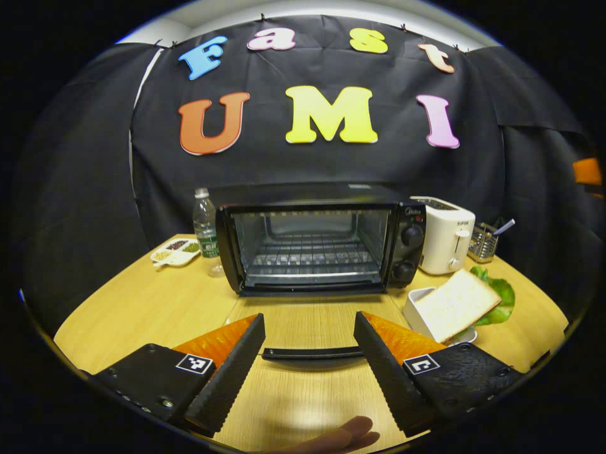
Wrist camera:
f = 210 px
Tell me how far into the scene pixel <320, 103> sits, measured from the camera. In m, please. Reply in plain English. From where the picture was taken, pixel <320, 103> is about 0.604 m away.
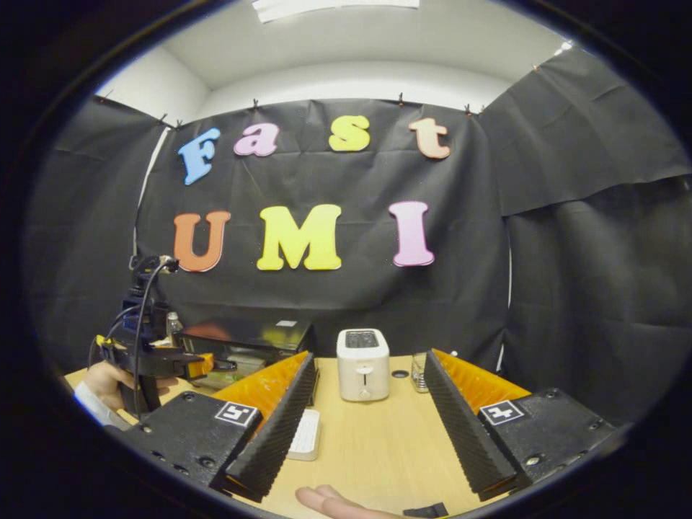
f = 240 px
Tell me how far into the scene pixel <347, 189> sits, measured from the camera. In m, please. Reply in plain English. From where the picture was taken, pixel <347, 189> is about 0.945 m away.
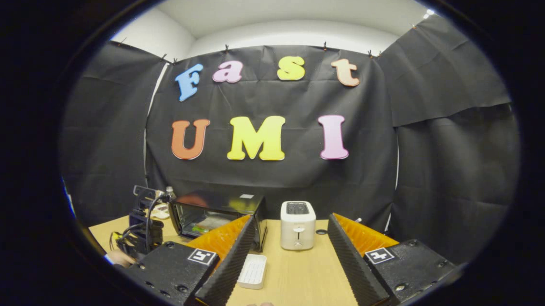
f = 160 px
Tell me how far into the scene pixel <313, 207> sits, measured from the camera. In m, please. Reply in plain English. From where the picture was taken, pixel <313, 207> is about 0.851 m away.
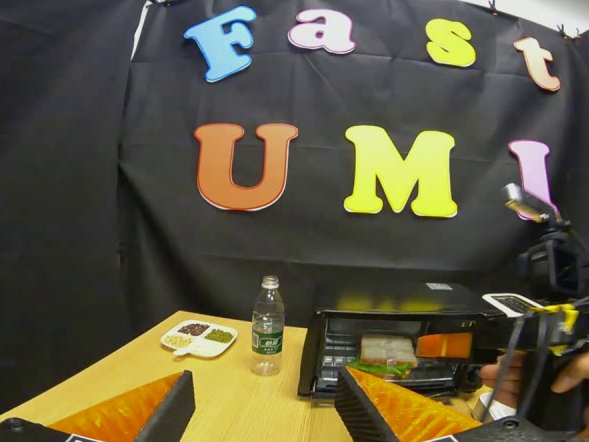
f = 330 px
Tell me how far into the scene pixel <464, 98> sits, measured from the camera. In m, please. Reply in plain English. From where the picture was taken, pixel <464, 98> is about 0.854 m away.
